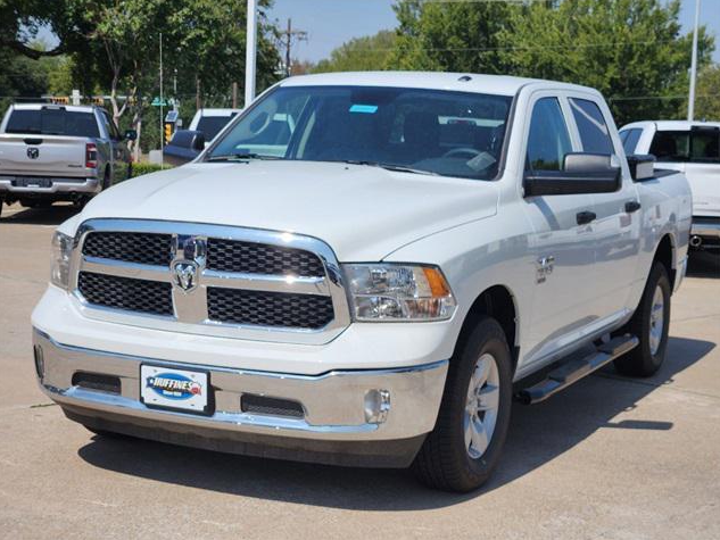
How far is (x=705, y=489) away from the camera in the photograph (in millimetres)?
5669

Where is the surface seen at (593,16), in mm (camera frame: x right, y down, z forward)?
(11054, -12024, 56343)

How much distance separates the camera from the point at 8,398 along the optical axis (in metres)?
6.84

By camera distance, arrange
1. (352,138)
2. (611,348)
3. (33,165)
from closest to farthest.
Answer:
1. (352,138)
2. (611,348)
3. (33,165)

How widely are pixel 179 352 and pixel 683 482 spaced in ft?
8.46

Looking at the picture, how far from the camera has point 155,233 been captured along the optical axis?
4953mm

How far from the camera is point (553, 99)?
22.4 ft

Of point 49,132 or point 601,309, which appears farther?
point 49,132

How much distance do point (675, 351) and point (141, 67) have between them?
2707 centimetres

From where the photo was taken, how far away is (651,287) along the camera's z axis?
26.8 ft

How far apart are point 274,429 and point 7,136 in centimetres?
1435

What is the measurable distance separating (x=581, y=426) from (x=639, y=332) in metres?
1.53

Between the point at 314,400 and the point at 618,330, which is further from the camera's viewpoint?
the point at 618,330

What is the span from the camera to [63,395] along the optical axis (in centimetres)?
516

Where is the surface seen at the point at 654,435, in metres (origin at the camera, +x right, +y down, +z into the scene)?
(1.66, 0.94, 6.70)

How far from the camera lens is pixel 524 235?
5.70 metres

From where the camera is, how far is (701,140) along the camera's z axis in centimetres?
1549

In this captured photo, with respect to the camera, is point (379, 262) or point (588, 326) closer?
point (379, 262)

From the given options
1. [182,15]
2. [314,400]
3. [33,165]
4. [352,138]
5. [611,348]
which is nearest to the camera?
[314,400]

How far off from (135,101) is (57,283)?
3089 cm

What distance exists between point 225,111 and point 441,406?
1443cm

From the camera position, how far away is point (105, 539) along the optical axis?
15.0ft

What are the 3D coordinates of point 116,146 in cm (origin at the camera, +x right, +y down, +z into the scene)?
(-415, -211, 2025)
